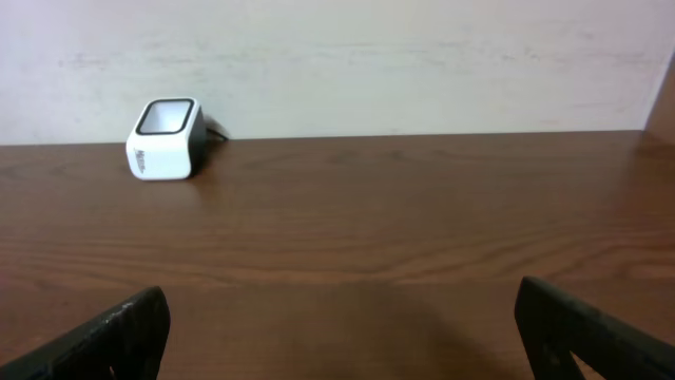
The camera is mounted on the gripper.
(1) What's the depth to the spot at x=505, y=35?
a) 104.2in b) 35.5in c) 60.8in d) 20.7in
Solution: d
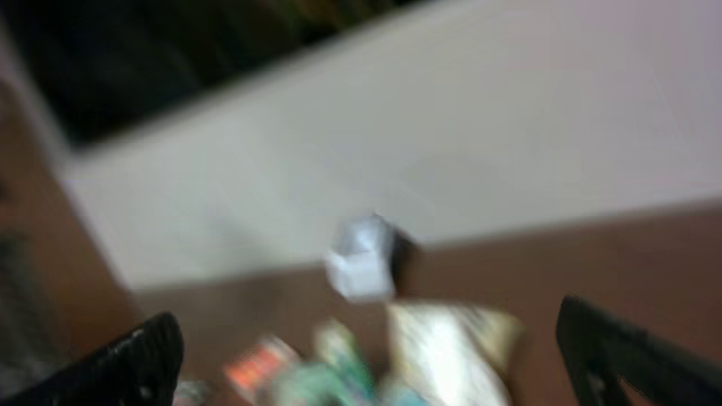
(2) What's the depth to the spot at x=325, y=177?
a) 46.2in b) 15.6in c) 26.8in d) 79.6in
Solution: c
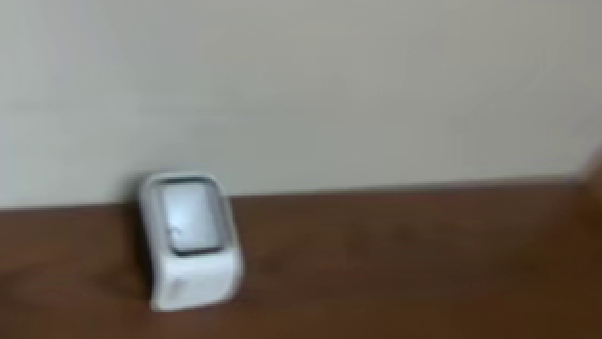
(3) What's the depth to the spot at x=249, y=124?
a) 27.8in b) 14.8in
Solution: a
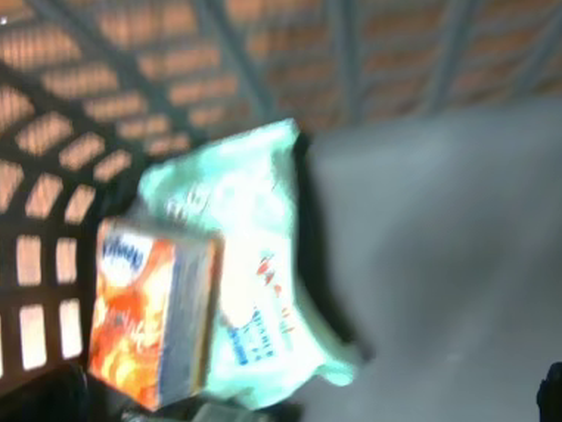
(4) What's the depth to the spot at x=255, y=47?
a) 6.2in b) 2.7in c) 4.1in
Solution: a
